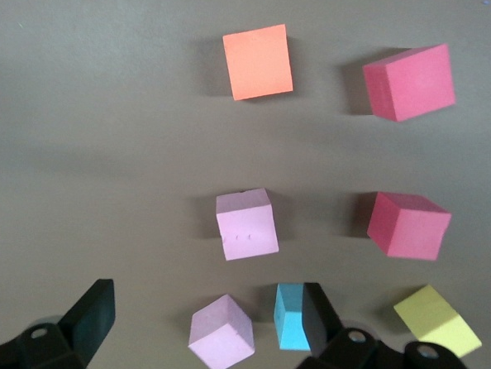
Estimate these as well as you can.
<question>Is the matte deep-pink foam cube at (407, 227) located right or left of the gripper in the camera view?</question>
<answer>Right.</answer>
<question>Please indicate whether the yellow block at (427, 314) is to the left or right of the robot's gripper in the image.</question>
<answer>Right.</answer>
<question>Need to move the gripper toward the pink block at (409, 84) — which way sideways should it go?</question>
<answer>Right.</answer>
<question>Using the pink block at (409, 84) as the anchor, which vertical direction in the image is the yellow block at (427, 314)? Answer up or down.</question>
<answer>Down.</answer>
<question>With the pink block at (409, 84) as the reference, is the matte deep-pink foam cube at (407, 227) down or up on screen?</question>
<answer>Down.</answer>
